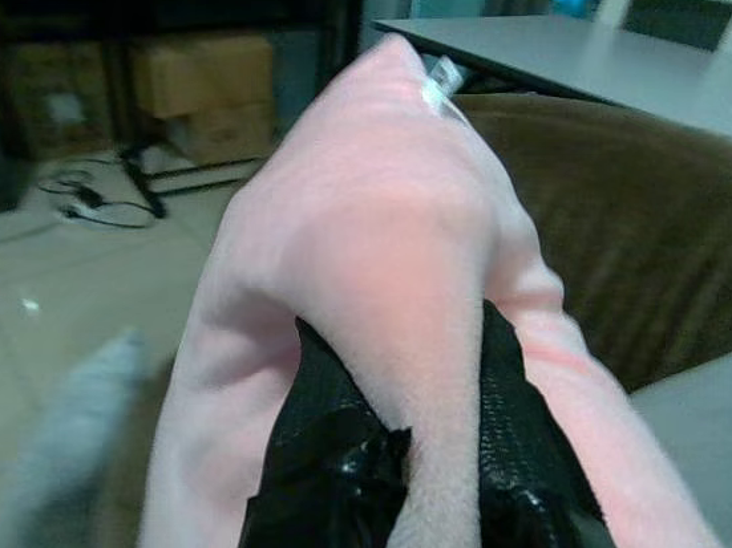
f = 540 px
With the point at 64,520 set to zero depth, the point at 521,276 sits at -17.7in.
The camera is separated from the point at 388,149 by 4.0in.
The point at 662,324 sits 22.3in from the camera.
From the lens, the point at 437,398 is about 2.4in away.
